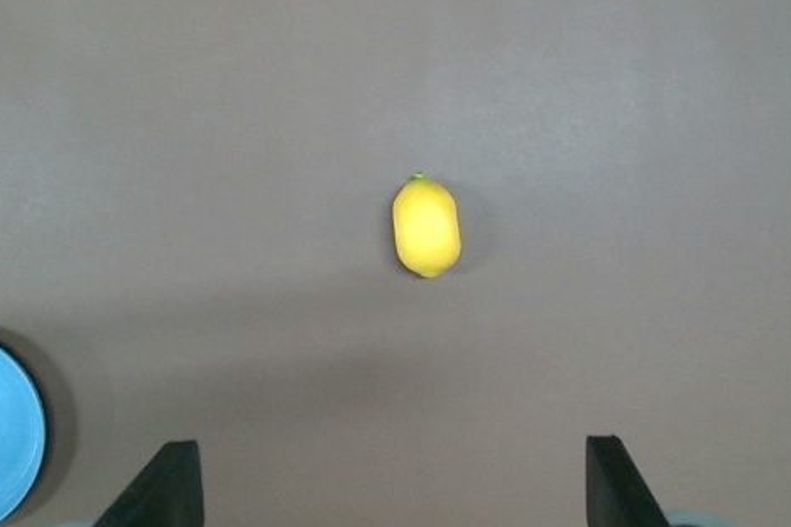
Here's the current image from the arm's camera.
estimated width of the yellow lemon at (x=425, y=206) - 5.6 centimetres
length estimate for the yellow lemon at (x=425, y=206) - 9.2 centimetres
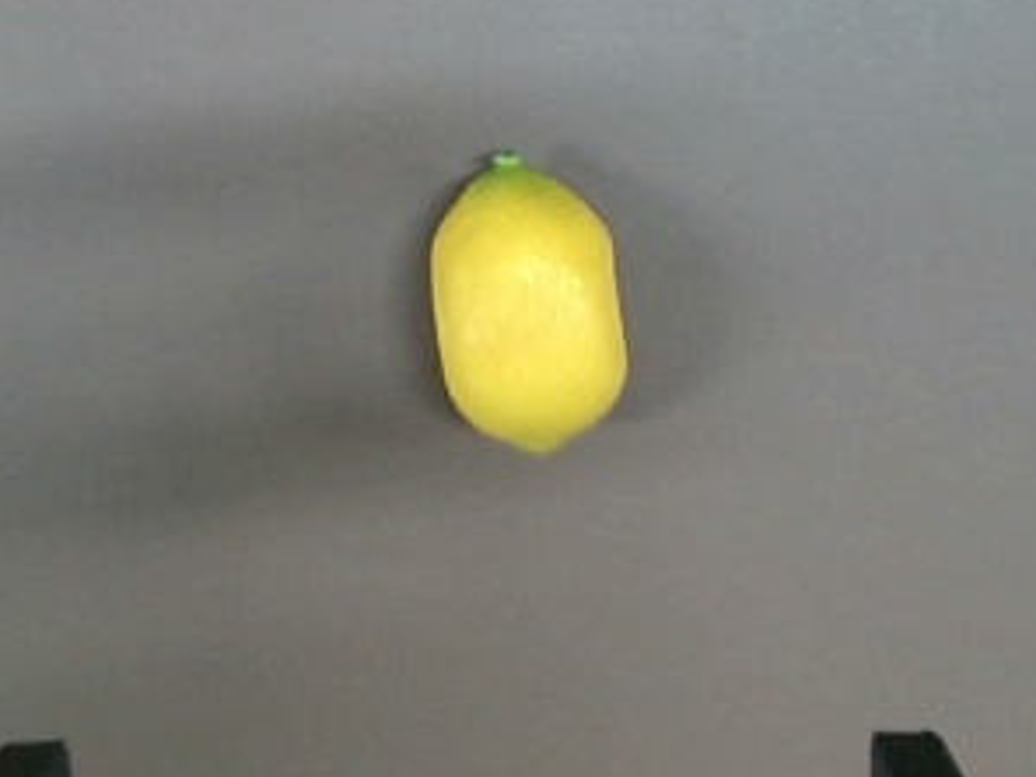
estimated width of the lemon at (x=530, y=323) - 5.6 centimetres
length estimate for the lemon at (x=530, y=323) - 9.4 centimetres
